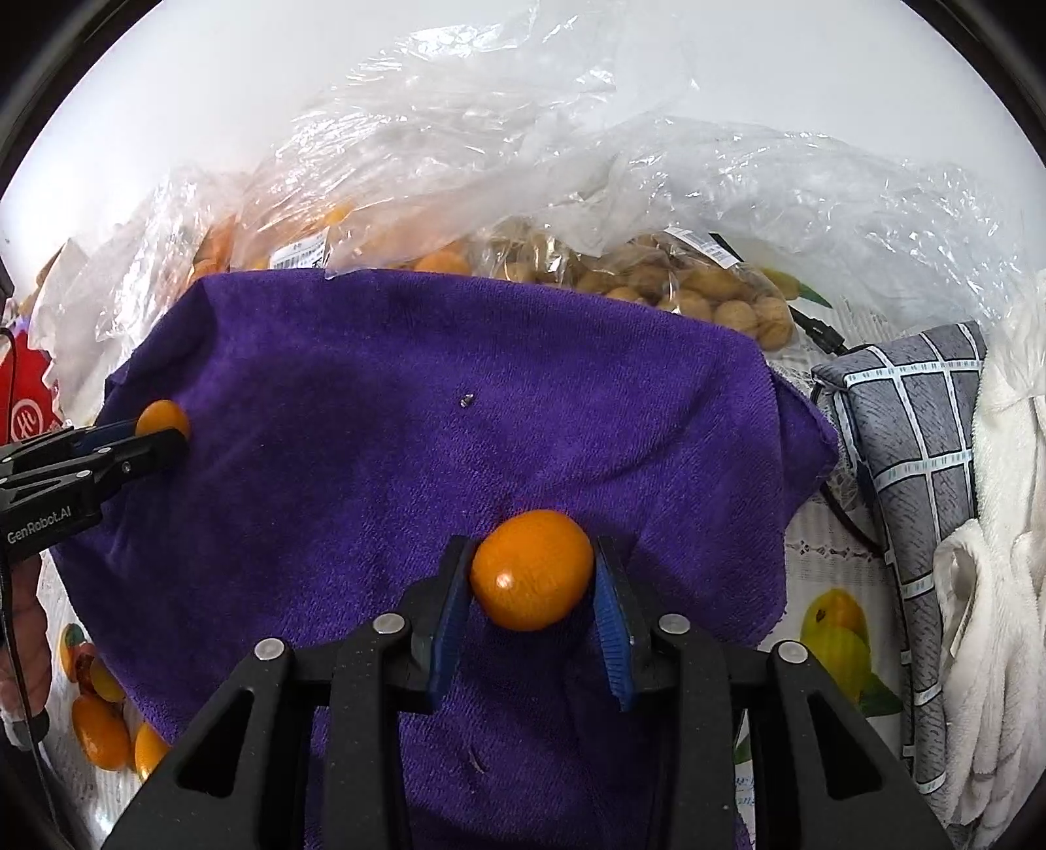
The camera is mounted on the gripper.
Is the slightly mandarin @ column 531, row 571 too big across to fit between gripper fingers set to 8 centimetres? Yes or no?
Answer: no
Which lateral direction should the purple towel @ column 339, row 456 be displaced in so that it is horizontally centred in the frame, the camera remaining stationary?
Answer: right
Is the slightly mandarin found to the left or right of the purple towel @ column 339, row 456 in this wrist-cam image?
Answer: right
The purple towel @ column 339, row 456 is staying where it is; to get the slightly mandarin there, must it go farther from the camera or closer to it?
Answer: farther
